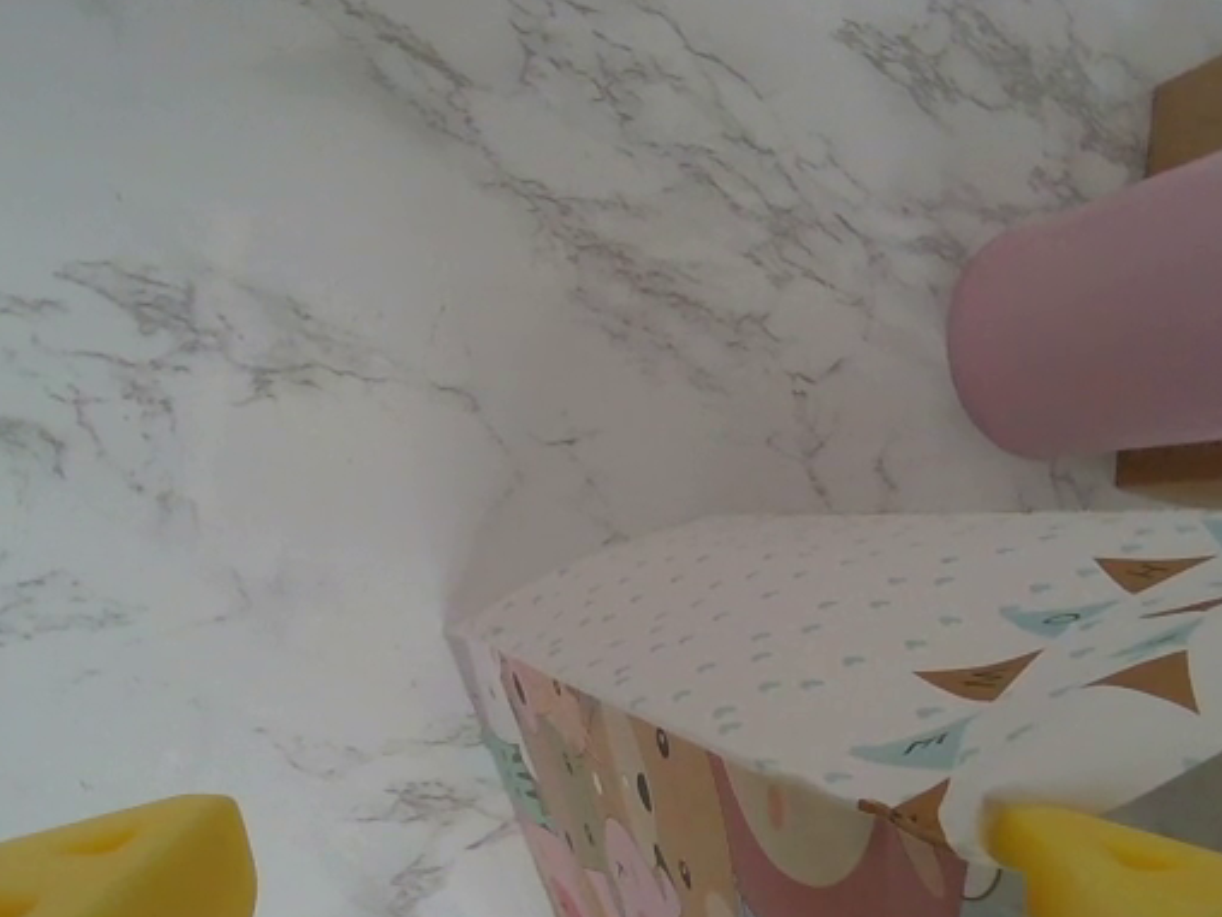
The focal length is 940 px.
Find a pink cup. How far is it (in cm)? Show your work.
Position in the image: (1172, 311)
Edges: (1154, 179), (1182, 442)
Span in the image = √((1182 − 1154)² + (442 − 179)²) = 264 px
Actual span ≈ 9.8 cm
Depth = focal length × actual span ÷ span in the image = 940 × 9.8 ÷ 264 = 34.9 cm
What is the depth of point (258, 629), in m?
0.301
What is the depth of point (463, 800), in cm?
32.8
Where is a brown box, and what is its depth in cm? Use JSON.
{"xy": [1208, 107], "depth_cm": 43.3}
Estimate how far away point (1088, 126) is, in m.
0.447
